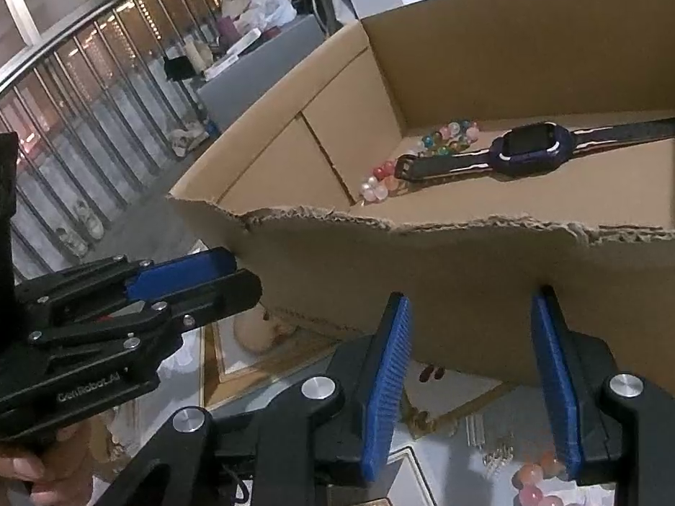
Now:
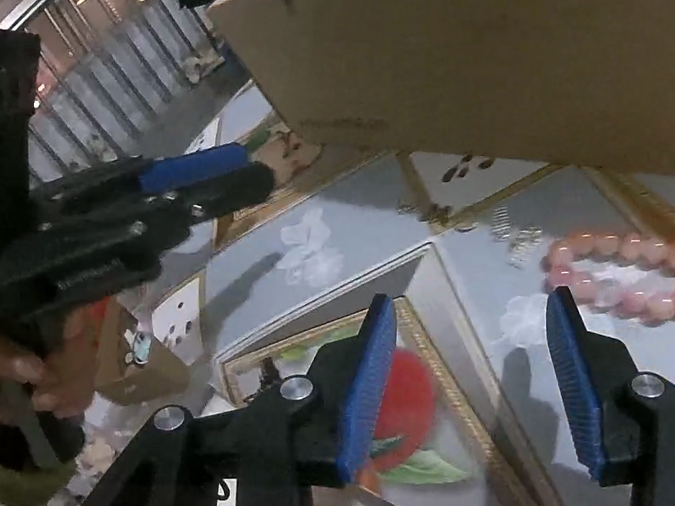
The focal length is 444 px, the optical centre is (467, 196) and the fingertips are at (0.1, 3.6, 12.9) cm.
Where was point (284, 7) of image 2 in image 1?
[244, 229]
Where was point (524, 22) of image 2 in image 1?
[501, 291]
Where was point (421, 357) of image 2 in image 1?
out of view
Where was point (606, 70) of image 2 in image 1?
[582, 329]
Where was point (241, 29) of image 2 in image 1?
[201, 226]
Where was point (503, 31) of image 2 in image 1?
[478, 292]
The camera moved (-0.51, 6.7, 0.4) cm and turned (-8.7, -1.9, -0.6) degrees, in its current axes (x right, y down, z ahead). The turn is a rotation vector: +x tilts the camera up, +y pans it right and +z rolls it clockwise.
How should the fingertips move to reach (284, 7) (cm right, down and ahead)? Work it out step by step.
In image 1: (244, 229)
Lens distortion: too large to triangulate
Depth ~ 17.6 cm
Right of the camera ~ -8.3 cm
Down from the camera ~ -8.5 cm
Offset = (right, down, depth) - fingertips = (-8.3, -8.5, 17.6) - (0.1, 3.6, 12.9) = (-8.4, -12.1, 4.7) cm
Between the fingers? no
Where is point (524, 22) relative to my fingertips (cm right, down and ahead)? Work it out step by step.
In image 1: (501, 291)
Lens distortion: small
Without the rotation = (501, 291) rotated by (8.7, 1.9, 0.6) degrees = (514, 223)
Disparity in y = 223 - 22 = 201 px
Pixels from centre = 223 - 196 = 27 px
Depth = (focal length * move down - pixels from centre * move ahead) / disparity = (444 * 6.7 - 27 * 0.4) / 201 = (2974.8 - 10.8) / 201 = 2964 / 201 = 14.7 cm
Right of the camera ~ 2.0 cm
Down from the camera ~ -6.1 cm
Offset = (right, down, depth) - fingertips = (2.0, -6.1, 14.7) - (0.1, 3.6, 12.9) = (1.9, -9.7, 1.8) cm
Between the fingers? no
